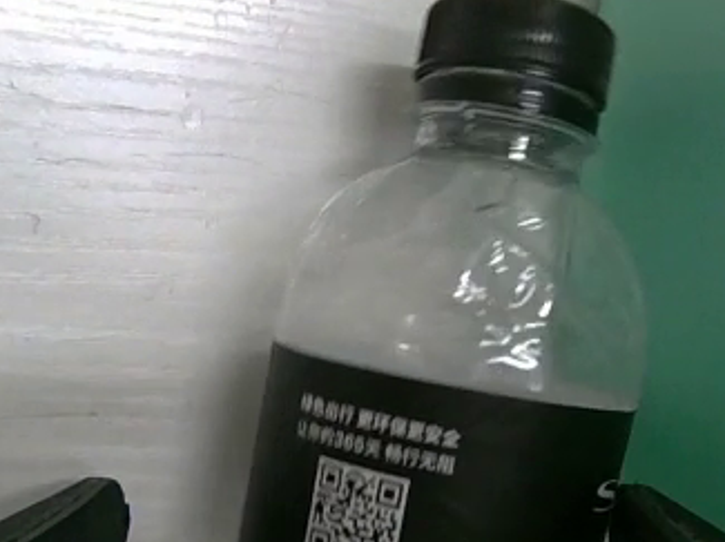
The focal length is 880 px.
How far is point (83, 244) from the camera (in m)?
0.147
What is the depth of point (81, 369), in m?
0.151
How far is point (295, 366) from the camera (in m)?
0.128
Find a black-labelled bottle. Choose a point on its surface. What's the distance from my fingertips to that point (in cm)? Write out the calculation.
Where the fingertips would meet: at (362, 502), depth ≈ 14.9 cm
Black-labelled bottle: at (451, 395), depth ≈ 11.8 cm
Ahead = object depth - fingertip depth = 11.8 - 14.9 = -3.1 cm
Right of the fingertips ≈ 1.3 cm
Down from the fingertips ≈ -1.8 cm
Distance = √(ahead² + right² + down²) = √((-3.1)² + 1.3² + (-1.8)²) = 3.8 cm
